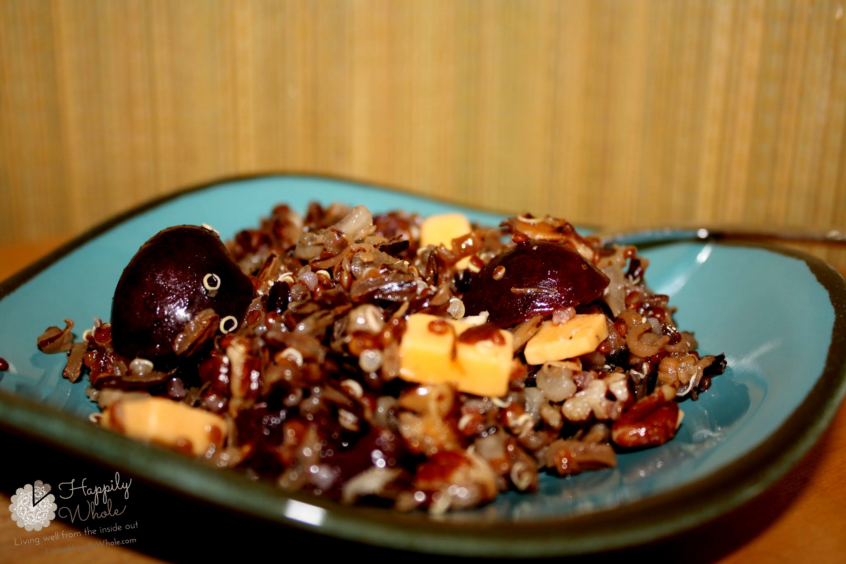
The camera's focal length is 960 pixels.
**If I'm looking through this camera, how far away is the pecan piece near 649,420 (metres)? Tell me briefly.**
It's roughly 0.149 m from the lens.

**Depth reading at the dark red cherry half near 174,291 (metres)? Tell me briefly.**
Maybe 0.153 m.

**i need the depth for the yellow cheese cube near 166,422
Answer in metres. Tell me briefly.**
About 0.133 m.

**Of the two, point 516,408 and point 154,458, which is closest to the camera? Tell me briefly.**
That's point 154,458.

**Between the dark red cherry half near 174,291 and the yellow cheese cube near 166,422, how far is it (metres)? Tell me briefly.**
Roughly 0.027 m in a straight line.

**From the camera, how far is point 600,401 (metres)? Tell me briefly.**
Close to 0.152 m.

